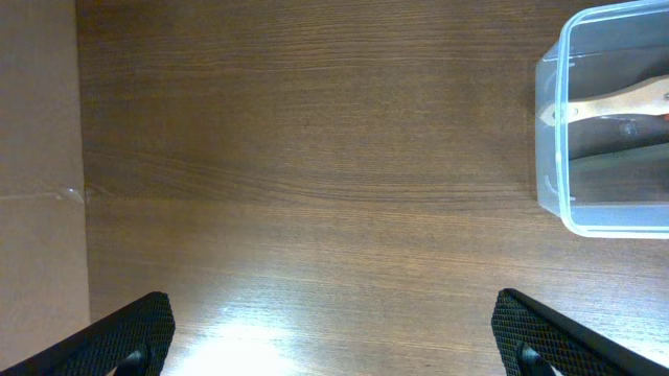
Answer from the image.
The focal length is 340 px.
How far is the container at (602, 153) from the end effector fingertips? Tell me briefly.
Distance from the fingertips to the container at (602, 153): 393 millimetres.
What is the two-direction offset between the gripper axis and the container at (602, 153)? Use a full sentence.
Shift 283 millimetres right and 50 millimetres down.
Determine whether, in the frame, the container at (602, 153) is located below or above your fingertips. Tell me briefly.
In the frame, the container at (602, 153) is above the fingertips.
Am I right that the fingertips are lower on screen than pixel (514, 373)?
No.
